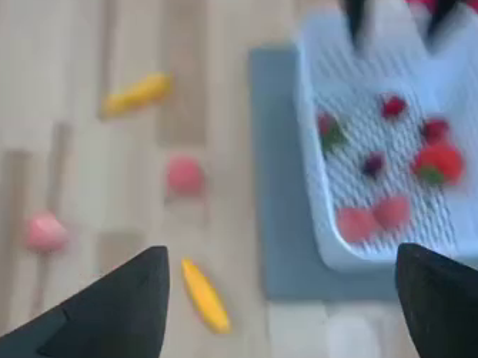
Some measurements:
Query: In terms of horizontal position, is the gripper to the right of the small red fruit at pixel (395, 106)? Return a boolean.
Result: False
Query: Measured directly from the gripper's fingertips, is the pink fruit at pixel (391, 208) at most 10 centimeters away? Return a boolean.
Result: False
Query: The small red fruit at pixel (395, 106) won't move. To reach it, does the pink fruit at pixel (391, 208) go up or down in the image?
Result: Up.
